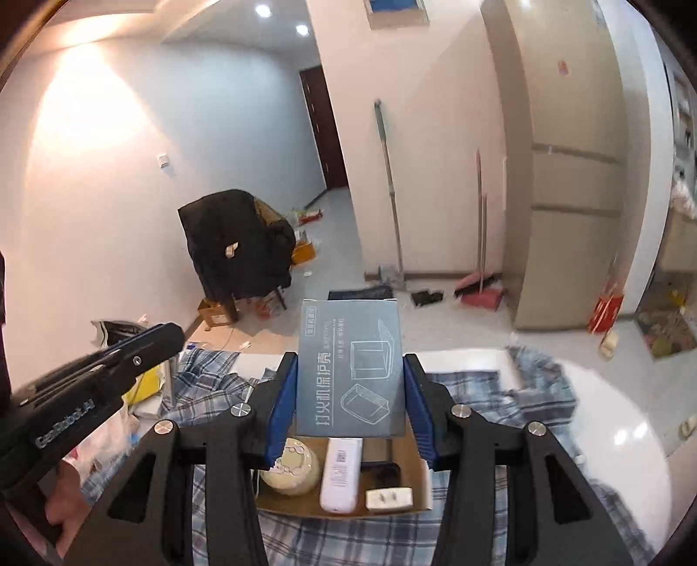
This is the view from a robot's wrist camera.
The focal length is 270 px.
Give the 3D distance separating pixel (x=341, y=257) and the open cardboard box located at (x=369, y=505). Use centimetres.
214.5 cm
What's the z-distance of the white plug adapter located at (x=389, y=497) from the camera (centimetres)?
20.6 cm
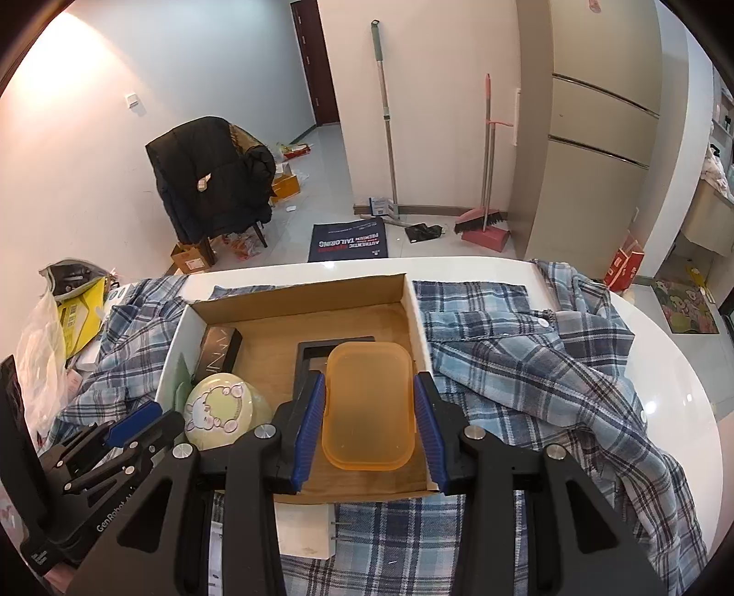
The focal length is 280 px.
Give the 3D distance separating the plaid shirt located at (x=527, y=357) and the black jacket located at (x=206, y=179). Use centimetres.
141.4 cm
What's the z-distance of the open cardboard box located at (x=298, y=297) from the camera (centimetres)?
26.6 cm
